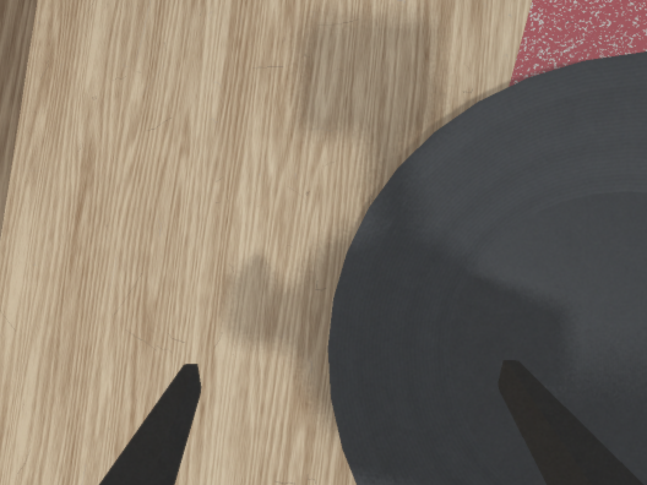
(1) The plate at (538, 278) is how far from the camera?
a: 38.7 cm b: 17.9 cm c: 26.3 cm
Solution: b
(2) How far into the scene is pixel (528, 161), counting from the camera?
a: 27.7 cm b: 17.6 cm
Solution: b
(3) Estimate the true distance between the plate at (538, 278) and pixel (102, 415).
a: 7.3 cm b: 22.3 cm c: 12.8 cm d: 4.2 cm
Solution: b
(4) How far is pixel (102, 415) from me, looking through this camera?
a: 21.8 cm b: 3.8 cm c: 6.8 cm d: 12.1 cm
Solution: a
